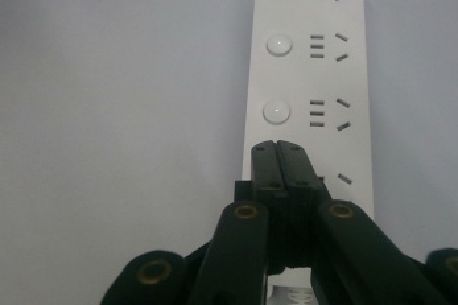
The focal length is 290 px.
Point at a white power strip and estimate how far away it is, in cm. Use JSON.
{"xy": [306, 110], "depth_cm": 15.6}
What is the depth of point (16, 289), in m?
0.17
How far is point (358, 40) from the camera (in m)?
0.17
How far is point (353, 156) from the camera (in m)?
0.15
